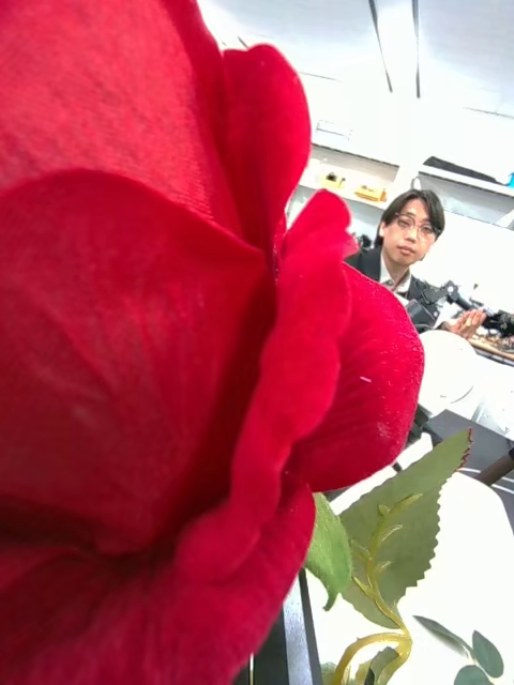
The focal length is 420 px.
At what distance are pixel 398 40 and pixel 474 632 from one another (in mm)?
4518

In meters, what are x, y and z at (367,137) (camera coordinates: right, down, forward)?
(1.332, -2.423, 4.915)

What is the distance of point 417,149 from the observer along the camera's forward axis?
4805 millimetres

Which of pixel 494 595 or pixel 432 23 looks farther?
pixel 432 23

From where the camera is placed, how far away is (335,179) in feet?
16.382

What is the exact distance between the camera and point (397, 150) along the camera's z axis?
4857 millimetres

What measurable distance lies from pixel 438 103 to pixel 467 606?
5.435 m

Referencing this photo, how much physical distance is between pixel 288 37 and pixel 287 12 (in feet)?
1.537

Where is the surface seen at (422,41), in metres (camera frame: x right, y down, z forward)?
(1.466, -2.644, 3.632)

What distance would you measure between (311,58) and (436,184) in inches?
77.34

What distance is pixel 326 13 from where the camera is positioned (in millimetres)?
3603

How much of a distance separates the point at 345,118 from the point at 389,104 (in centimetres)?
50.8

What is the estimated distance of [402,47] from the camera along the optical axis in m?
3.795

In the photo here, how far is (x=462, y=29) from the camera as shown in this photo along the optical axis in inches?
130.32

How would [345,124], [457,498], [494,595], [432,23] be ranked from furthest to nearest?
[345,124]
[432,23]
[457,498]
[494,595]

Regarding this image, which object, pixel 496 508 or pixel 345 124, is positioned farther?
pixel 345 124

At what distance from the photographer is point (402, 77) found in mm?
4385

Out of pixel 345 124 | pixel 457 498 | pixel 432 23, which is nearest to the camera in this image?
pixel 457 498

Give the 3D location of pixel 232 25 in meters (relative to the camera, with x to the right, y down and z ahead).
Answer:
(-0.225, -3.285, 4.285)

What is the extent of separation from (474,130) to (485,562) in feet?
17.131

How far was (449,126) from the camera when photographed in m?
4.687

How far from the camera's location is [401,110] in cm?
479.2
